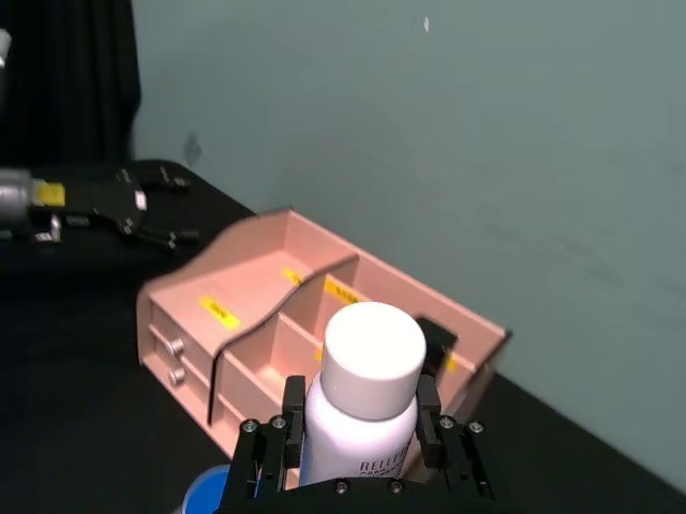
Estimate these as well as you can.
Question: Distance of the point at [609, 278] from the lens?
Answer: Around 43.9 centimetres.

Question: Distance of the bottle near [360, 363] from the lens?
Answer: Around 13.2 centimetres.

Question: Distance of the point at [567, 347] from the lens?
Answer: Around 48.4 centimetres.

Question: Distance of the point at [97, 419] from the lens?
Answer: Around 36.0 centimetres.

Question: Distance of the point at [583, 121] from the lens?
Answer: Around 42.0 centimetres.

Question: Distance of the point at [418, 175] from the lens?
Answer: Around 55.8 centimetres.

